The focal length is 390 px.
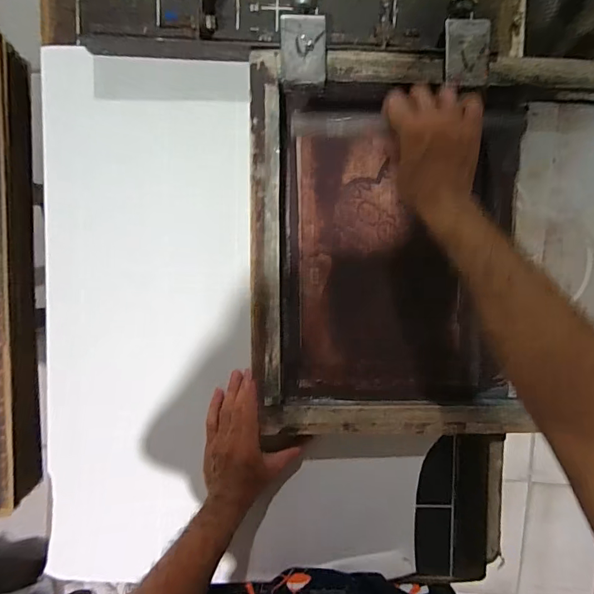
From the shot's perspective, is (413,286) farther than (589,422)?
Yes

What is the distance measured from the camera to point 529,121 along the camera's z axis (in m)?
0.49

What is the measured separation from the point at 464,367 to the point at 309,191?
315 millimetres

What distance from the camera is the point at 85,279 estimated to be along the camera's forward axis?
54.0 cm

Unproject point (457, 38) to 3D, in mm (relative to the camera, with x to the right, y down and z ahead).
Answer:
(191, -304, 450)

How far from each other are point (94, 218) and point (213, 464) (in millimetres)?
358

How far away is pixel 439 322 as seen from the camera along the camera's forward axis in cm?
50.9

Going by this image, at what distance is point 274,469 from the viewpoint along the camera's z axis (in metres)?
0.50

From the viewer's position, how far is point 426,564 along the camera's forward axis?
0.53 meters

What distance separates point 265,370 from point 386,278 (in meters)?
0.20

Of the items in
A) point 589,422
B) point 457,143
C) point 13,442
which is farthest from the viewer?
point 13,442

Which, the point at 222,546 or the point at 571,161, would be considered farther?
the point at 571,161

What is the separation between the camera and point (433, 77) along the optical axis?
1.519ft

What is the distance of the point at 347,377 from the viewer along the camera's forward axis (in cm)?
52.0

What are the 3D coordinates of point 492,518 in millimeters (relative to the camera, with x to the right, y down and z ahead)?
(275, 309, 527)

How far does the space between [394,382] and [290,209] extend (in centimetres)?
26.7

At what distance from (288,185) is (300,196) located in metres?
0.02

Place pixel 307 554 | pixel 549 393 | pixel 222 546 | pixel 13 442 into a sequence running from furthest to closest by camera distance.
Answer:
pixel 13 442 > pixel 307 554 > pixel 222 546 > pixel 549 393

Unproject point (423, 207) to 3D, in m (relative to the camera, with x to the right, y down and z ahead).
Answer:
(0.131, -0.091, 0.392)

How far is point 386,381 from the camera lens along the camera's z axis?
20.31 inches

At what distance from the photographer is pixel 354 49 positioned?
46.9cm

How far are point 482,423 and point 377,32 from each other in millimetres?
504

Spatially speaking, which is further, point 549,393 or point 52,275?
point 52,275
